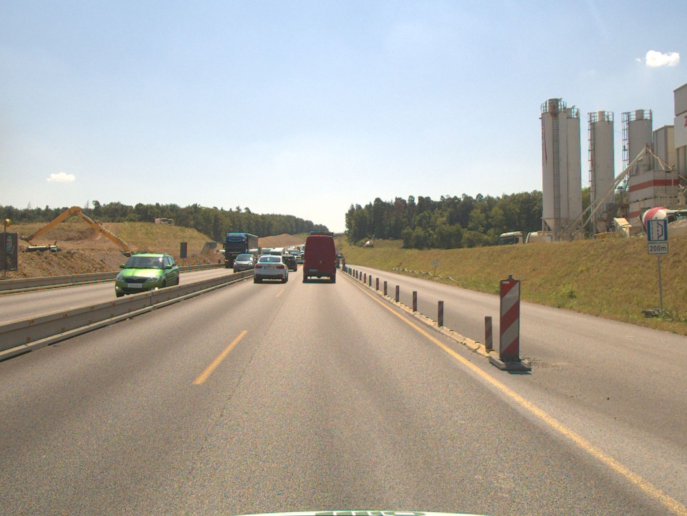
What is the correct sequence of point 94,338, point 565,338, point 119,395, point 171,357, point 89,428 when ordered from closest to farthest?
point 89,428 → point 119,395 → point 171,357 → point 94,338 → point 565,338

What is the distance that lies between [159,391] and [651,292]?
2105cm

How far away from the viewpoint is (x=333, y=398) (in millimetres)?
7653

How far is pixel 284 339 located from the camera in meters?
13.0

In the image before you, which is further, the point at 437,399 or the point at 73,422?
the point at 437,399

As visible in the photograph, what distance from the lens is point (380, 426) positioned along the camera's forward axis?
251 inches

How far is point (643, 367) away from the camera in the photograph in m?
10.1

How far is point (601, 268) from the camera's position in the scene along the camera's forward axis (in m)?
31.9

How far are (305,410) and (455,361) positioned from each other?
3851 millimetres

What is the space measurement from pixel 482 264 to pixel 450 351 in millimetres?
42391

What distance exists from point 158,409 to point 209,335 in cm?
662

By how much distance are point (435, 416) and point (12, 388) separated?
4.88 metres

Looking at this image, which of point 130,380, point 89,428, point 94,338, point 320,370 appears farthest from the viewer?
point 94,338

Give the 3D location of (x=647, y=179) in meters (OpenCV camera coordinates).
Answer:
(30.21, -7.44, 69.33)

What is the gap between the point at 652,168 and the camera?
6815 cm

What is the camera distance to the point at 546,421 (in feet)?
21.7

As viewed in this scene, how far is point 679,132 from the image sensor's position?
230 feet

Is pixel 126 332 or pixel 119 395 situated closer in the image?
pixel 119 395

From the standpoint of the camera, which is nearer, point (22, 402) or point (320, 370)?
point (22, 402)

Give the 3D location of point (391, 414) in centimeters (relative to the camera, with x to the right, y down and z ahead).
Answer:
(48, 148, 689)

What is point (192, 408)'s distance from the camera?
276 inches

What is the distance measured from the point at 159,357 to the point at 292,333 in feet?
12.8

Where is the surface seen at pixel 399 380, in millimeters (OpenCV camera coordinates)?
(692, 1453, 8690)
